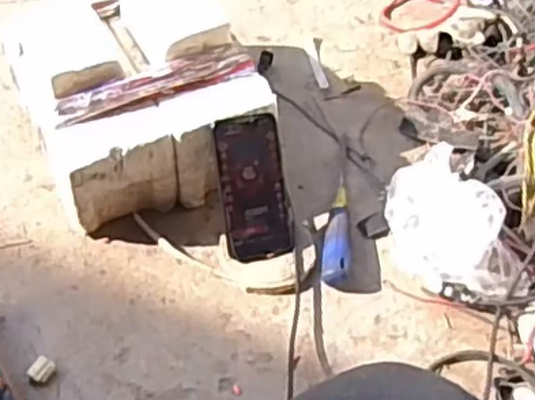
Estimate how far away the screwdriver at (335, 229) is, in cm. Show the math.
Opposite edges: (342, 184), (334, 286)
Real size across the view ≈ 12.4 cm
Size in the image = √((342 - 334)² + (286 - 184)²) = 102 px
Focal length ≈ 770 px
Distance = focal length × real size / size in the image = 770 × 12.4 / 102 = 93.6 cm
